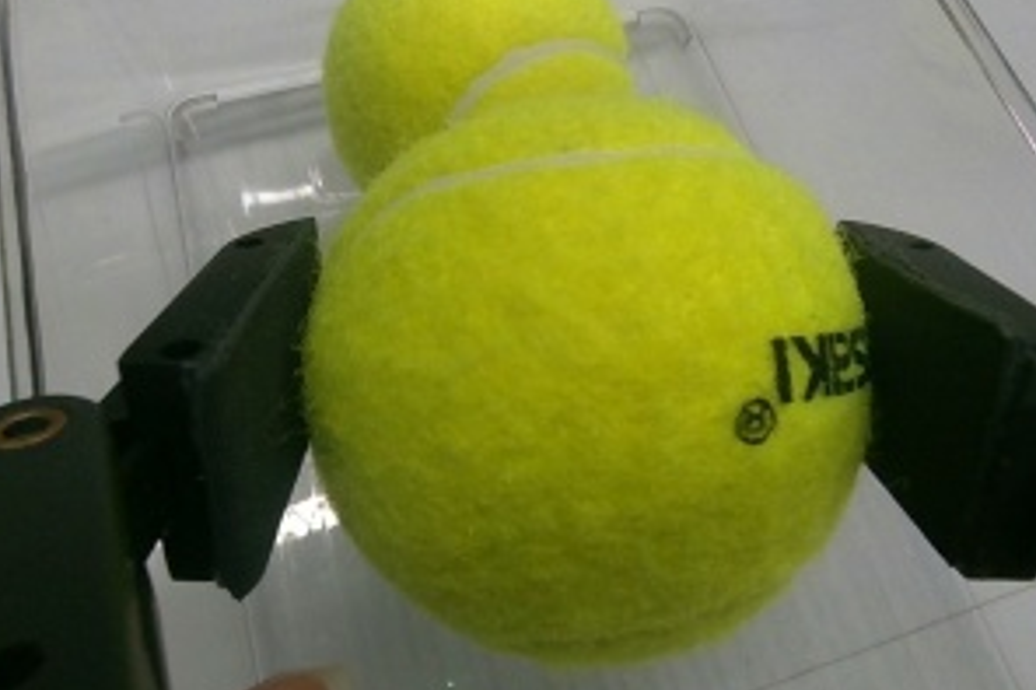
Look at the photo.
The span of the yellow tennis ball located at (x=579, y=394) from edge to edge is 6.4 centimeters.
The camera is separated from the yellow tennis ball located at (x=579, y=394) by 7.4 centimeters.
